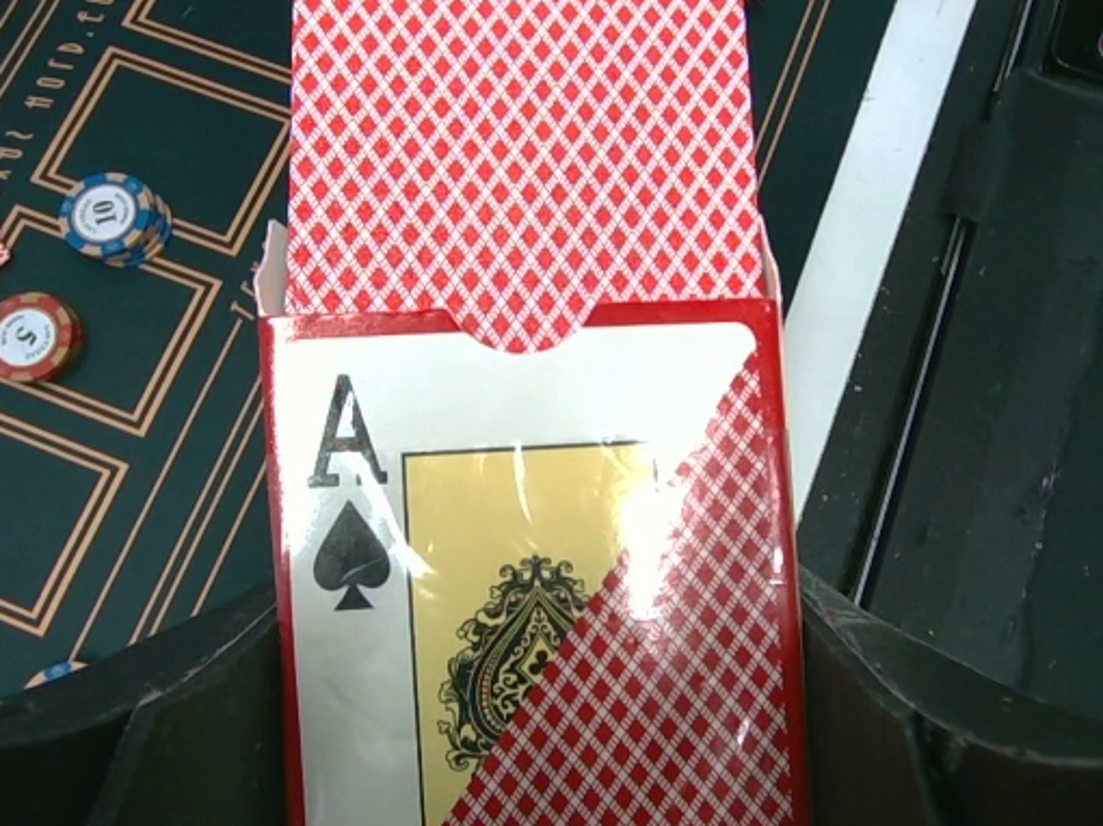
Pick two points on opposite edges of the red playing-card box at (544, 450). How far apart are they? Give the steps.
True size ≈ 6.2 cm
Opposite edges: (271, 467), (783, 437)
Apparent size = sqrt((783 - 271)^2 + (467 - 437)^2) = 513 px
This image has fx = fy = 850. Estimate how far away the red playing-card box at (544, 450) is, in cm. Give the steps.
Depth = focal length * true size / apparent size = 850 * 6.2 / 513 = 10.3 cm
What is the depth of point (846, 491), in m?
0.38
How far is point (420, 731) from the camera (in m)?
0.10
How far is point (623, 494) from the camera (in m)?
0.10
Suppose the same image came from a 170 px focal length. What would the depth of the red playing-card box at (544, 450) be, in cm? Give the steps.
Depth = focal length * true size / apparent size = 170 * 6.2 / 513 = 2.1 cm
